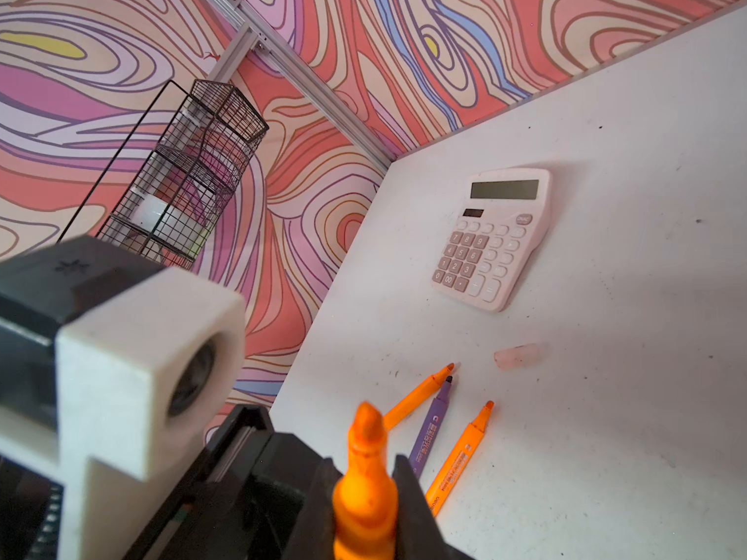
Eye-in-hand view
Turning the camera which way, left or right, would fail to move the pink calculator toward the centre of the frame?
left
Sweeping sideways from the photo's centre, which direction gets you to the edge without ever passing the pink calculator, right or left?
left
